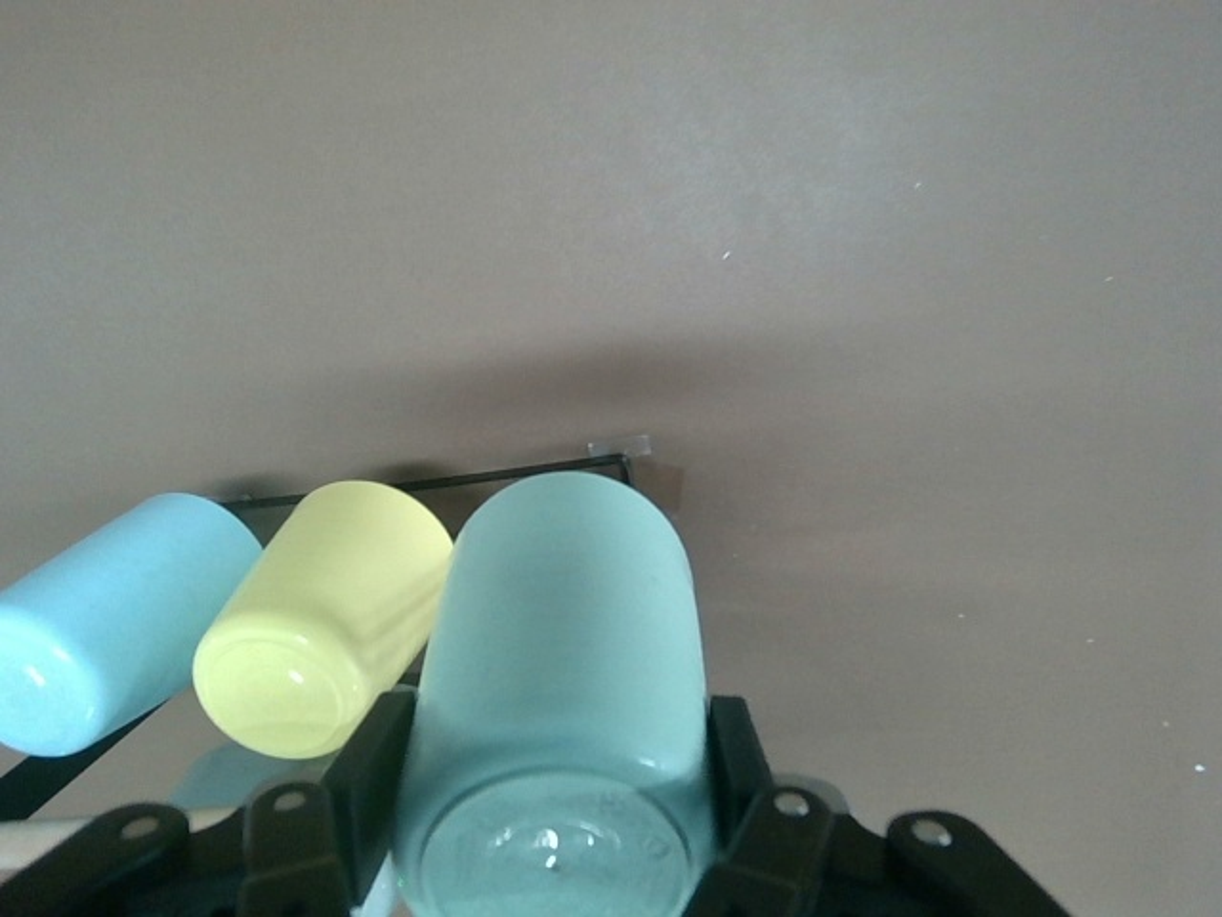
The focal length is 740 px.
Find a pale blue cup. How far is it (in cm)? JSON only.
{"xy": [104, 625], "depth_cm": 24.2}
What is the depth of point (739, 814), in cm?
11.7
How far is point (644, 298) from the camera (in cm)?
34.8
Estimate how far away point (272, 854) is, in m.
0.10
